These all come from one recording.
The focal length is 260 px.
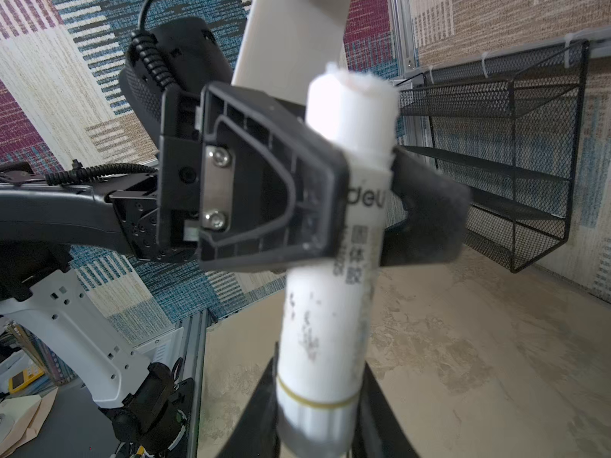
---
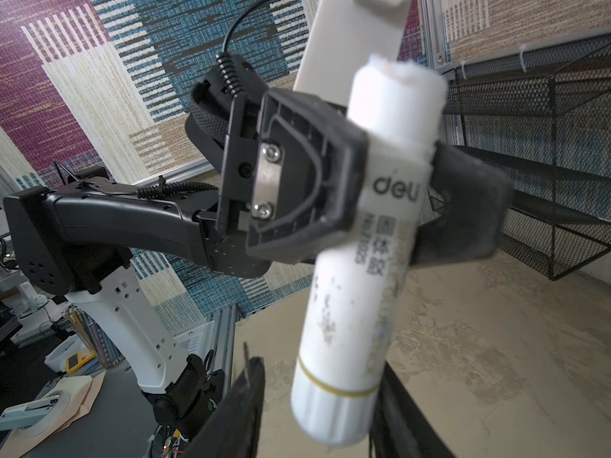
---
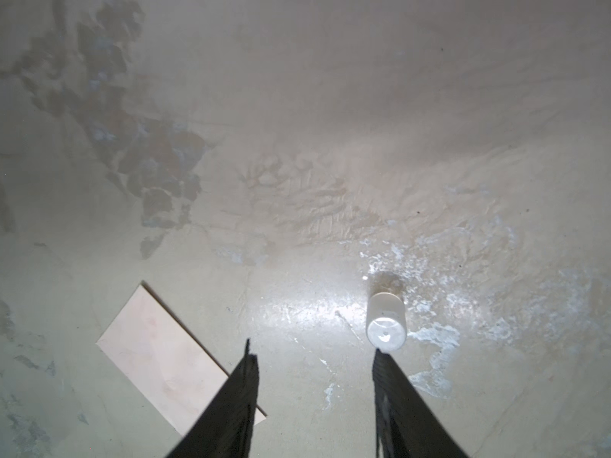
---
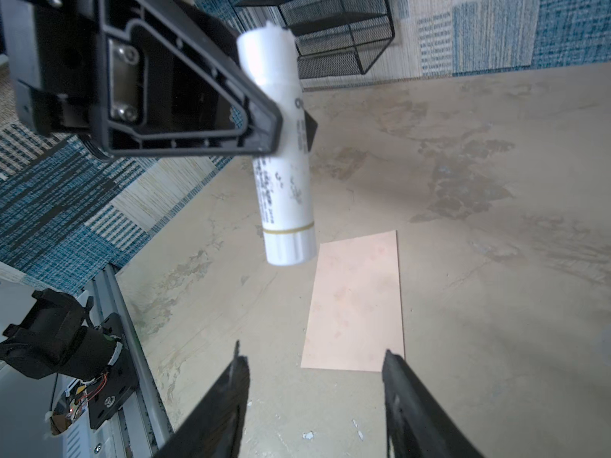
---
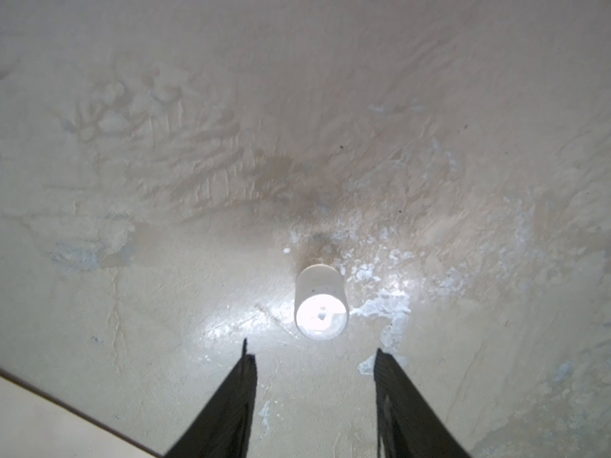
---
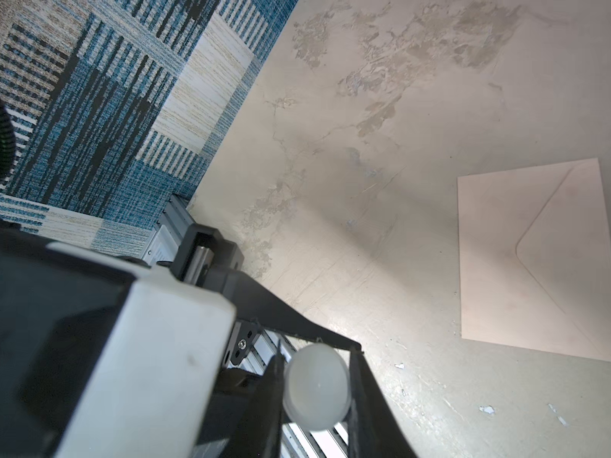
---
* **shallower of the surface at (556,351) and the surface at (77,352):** The surface at (77,352).
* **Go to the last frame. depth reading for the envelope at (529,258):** 23.2cm.
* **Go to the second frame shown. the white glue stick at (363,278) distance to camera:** 6.0cm.
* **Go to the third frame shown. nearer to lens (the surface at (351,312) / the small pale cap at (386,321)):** The small pale cap at (386,321).
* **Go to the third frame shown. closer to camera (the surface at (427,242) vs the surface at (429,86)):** The surface at (429,86).
